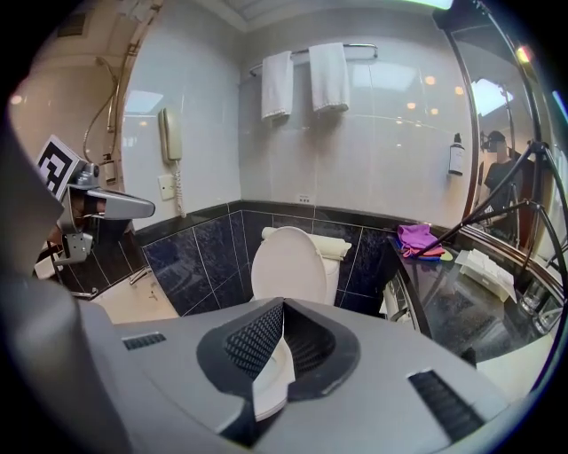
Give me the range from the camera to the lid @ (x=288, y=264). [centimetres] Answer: Approx. 53.7cm
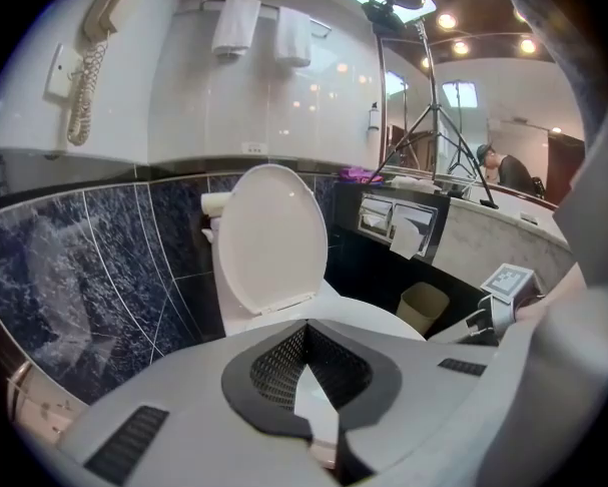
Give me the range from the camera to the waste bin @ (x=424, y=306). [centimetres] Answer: Approx. 70.1cm
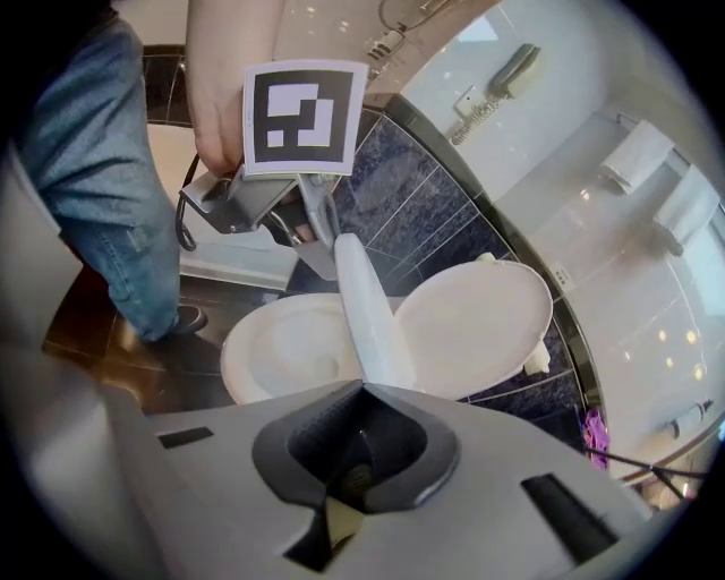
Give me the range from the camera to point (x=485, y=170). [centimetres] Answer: Approx. 44.3cm
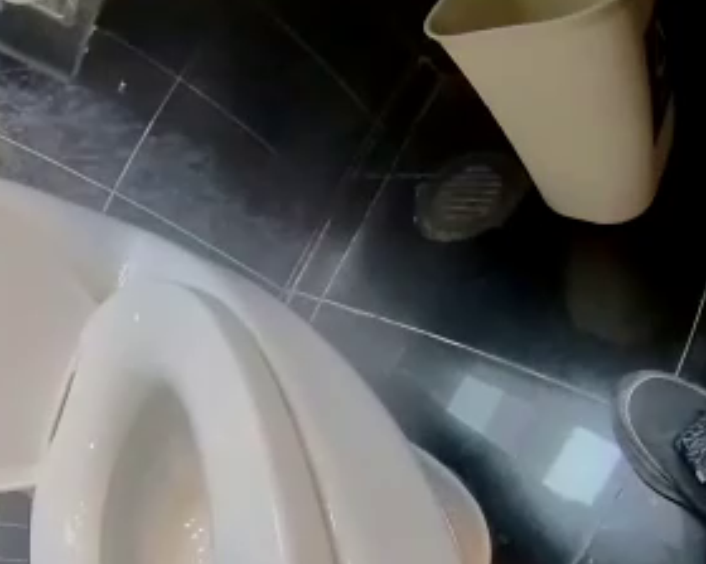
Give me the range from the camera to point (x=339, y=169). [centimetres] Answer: Approx. 89.4cm
